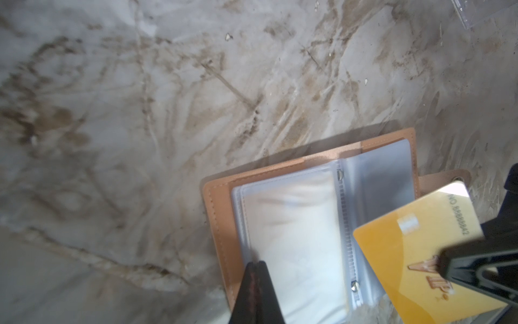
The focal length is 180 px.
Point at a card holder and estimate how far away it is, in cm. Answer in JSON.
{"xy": [299, 213], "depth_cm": 10.9}
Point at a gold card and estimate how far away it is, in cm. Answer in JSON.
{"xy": [402, 241], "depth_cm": 10.1}
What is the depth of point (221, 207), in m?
0.094
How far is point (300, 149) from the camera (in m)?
0.113
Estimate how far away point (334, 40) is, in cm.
11.9
